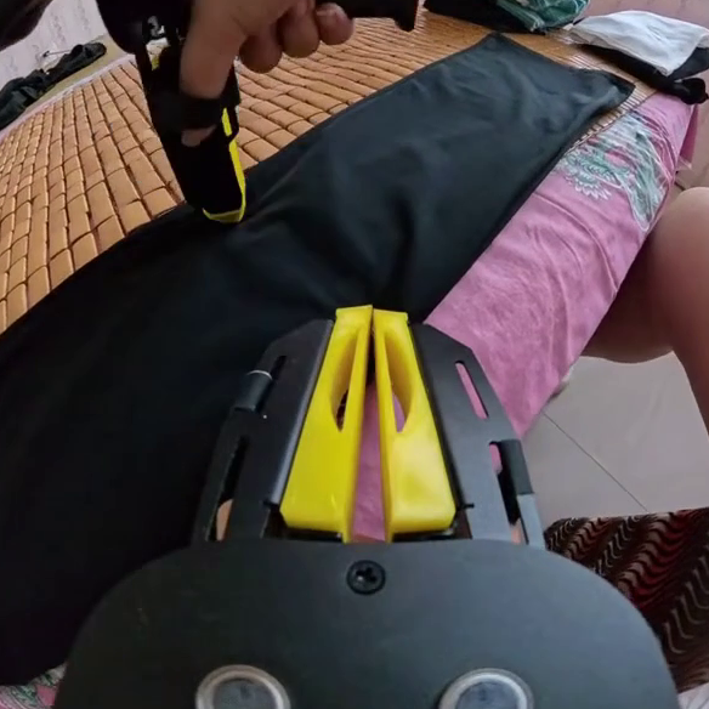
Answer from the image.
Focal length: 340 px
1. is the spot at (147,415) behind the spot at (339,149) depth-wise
No.
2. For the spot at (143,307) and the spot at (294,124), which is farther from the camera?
The spot at (294,124).
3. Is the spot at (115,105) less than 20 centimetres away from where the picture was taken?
No.
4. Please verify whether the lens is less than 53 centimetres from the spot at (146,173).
Yes.
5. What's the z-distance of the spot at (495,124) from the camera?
27.2 centimetres.
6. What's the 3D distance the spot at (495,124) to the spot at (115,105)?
58.9 centimetres.
